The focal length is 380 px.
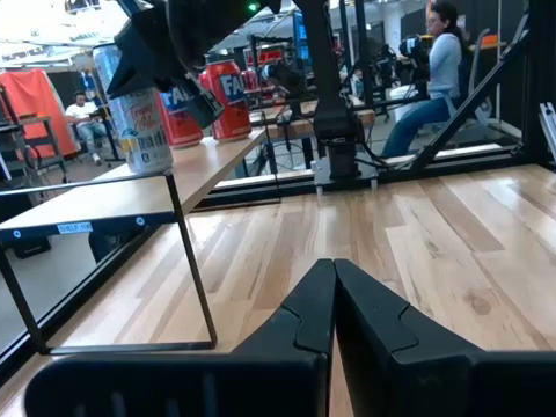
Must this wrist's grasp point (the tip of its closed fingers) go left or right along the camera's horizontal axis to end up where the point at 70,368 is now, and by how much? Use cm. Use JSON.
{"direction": "left", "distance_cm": 3.6}

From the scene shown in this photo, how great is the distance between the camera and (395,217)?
1.904 ft

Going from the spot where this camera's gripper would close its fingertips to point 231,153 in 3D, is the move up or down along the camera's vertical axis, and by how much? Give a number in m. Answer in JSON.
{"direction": "up", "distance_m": 0.097}

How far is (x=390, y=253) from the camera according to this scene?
0.48 metres

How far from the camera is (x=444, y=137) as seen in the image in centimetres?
70.0

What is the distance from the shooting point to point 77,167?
13.886 ft

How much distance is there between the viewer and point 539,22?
605mm

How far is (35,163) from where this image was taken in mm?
3929

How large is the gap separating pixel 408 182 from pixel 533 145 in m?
0.24

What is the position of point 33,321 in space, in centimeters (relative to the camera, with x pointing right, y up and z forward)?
(-25.9, -12.0, 40.9)

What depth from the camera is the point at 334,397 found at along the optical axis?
0.29m

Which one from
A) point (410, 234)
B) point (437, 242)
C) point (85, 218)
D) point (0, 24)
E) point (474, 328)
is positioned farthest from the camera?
point (0, 24)

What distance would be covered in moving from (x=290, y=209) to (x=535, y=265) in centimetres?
41.3

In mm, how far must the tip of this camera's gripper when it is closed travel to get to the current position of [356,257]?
390

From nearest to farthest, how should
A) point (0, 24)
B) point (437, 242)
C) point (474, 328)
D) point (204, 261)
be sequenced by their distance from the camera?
point (474, 328)
point (437, 242)
point (204, 261)
point (0, 24)

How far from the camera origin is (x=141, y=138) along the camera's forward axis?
455 millimetres

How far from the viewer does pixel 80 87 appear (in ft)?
14.01

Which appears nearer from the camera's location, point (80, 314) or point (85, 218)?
point (85, 218)

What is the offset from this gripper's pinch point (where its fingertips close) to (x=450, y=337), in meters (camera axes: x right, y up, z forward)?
(0.012, -0.001, -0.048)

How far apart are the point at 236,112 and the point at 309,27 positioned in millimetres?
190

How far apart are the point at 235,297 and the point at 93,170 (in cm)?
409.9

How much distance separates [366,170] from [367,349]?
70.7 centimetres

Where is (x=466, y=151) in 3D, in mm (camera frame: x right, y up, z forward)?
(403, 123, 777)

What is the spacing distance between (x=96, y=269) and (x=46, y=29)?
4526mm

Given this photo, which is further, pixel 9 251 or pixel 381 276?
pixel 9 251

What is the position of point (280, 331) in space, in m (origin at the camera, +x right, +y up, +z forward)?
(0.001, -0.021, 0.064)

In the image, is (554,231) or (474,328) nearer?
(474,328)
